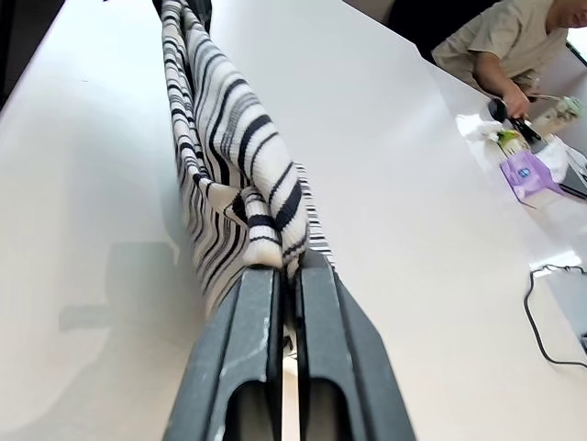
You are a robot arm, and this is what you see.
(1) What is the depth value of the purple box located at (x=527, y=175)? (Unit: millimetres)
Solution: 676 mm
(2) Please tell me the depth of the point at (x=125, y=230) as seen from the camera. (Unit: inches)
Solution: 9.3 in
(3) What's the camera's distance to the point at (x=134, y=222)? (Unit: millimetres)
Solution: 241 mm
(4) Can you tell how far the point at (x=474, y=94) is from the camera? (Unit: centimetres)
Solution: 84.8 cm
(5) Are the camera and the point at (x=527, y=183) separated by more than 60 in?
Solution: No
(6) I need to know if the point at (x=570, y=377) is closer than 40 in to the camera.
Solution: Yes
